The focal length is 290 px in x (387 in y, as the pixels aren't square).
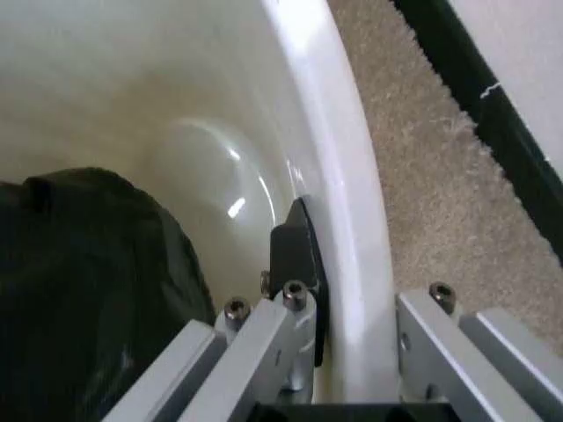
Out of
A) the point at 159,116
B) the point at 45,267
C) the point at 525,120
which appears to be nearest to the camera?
the point at 45,267

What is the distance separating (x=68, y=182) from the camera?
0.140 meters

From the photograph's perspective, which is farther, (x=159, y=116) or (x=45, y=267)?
(x=159, y=116)

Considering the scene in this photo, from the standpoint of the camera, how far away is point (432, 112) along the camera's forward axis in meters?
0.336

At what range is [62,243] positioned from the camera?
0.123 m

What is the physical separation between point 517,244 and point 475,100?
0.468ft

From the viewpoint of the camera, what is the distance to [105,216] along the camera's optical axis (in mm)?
140

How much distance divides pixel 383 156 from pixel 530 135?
14.0cm

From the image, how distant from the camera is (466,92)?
0.318 m

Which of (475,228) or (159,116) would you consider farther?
(475,228)

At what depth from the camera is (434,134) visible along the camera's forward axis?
0.337m

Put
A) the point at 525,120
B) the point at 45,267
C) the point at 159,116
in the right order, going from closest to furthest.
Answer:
the point at 45,267 → the point at 159,116 → the point at 525,120

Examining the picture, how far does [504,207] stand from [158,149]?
0.384 metres

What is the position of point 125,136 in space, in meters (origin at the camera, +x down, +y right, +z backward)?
(-0.042, -0.115, -0.215)

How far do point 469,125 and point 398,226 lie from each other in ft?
0.401

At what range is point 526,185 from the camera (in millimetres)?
318

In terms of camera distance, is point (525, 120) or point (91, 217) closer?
point (91, 217)

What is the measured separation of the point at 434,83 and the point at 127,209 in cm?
34.1

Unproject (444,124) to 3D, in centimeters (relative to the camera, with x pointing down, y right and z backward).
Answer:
(-7.8, 19.8, -33.6)

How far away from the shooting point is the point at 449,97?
13.18 inches

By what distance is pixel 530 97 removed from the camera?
0.874ft

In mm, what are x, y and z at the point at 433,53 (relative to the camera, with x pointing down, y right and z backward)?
(-137, 179, -326)

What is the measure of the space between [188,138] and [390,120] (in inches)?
9.21
